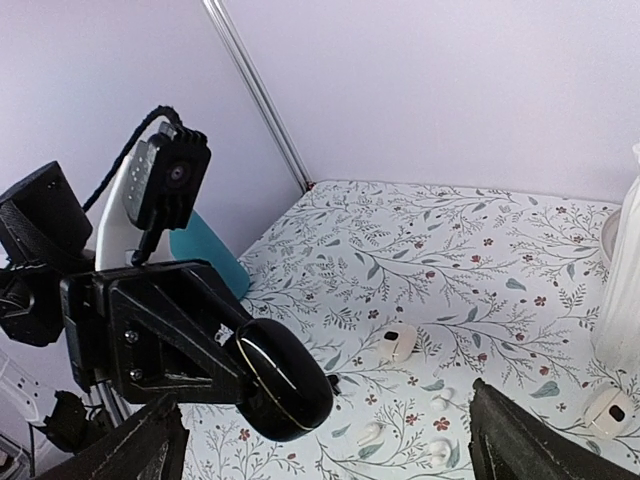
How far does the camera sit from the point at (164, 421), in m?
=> Approximately 0.083 meters.
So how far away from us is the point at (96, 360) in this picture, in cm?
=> Approximately 14.2 centimeters.
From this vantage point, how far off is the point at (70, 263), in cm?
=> Approximately 18.3 centimeters.
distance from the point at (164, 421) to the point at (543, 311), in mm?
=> Approximately 426 millimeters.
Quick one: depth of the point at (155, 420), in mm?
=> Approximately 78 millimeters.
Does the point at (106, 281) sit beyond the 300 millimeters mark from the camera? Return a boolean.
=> False
